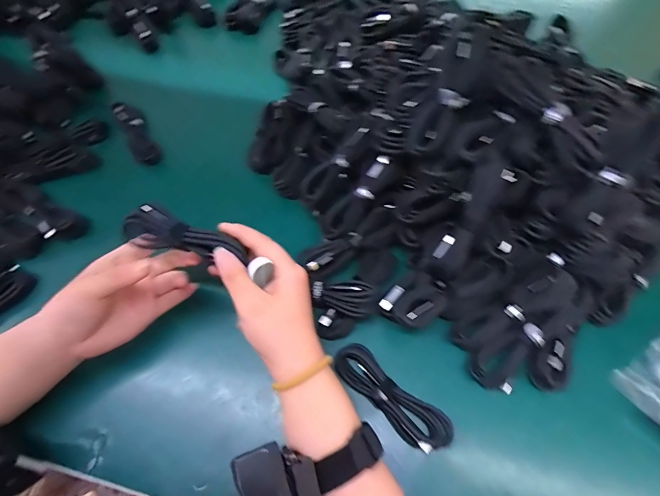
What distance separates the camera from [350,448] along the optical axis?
22.9 centimetres

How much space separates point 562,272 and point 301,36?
0.493 m

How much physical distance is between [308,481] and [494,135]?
29.7 cm

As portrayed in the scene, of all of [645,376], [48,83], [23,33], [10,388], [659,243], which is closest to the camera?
[10,388]

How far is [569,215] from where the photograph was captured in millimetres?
294

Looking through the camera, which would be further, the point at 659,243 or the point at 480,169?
the point at 659,243

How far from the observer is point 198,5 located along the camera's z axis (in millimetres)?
574

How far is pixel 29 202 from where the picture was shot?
0.400 metres

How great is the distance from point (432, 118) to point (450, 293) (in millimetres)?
156

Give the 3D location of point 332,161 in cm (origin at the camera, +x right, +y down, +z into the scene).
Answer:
(0.3, -9.1, 35.6)

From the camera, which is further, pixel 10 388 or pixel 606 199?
pixel 606 199

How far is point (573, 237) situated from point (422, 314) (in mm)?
149

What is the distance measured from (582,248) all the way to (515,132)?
0.396 feet

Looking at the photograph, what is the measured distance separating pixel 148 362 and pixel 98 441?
7.4cm

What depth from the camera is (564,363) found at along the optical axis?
29.7 centimetres

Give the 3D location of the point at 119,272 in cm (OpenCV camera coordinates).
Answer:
(-16.3, 1.9, 26.2)

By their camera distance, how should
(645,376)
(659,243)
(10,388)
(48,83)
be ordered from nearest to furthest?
(10,388) < (645,376) < (659,243) < (48,83)

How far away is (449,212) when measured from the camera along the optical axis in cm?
31.9

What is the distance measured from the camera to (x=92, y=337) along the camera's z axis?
11.02 inches

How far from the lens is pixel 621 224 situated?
326 mm

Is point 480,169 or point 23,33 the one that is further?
point 23,33

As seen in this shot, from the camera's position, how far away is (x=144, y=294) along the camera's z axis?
0.304 m

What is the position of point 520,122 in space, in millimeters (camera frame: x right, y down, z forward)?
(163, -108, 290)
